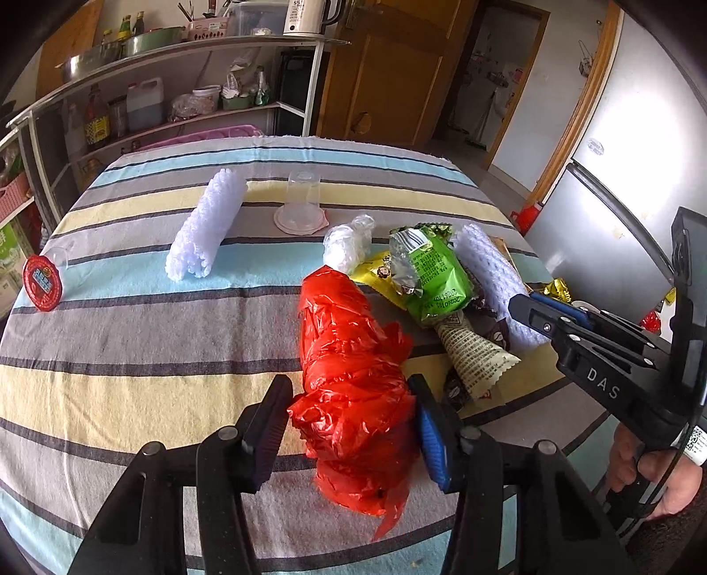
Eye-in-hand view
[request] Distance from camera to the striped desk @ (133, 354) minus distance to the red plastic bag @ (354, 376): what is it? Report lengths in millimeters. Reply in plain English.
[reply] 21 millimetres.
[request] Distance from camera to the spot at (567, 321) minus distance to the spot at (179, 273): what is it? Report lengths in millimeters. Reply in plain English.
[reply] -31 millimetres.
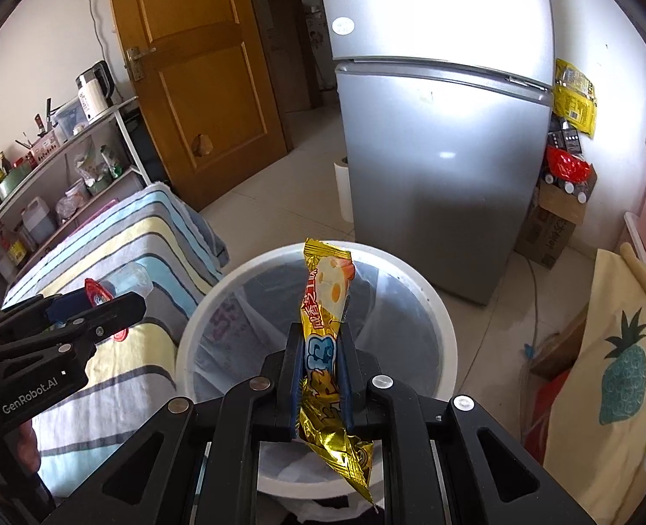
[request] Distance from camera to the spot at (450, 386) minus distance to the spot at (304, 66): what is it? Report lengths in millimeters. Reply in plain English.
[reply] -2115 millimetres.
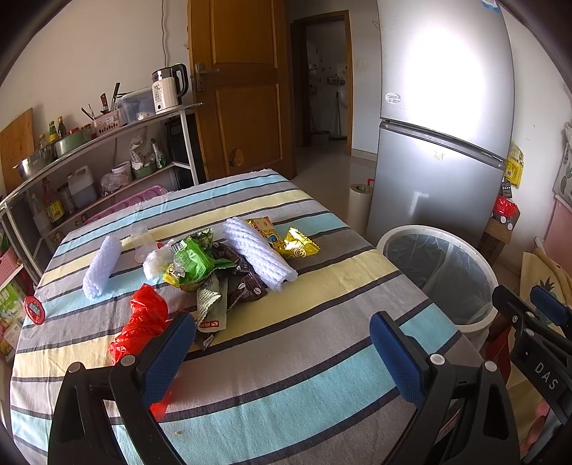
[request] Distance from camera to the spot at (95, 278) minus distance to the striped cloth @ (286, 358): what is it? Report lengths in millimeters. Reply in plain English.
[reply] 38 millimetres.
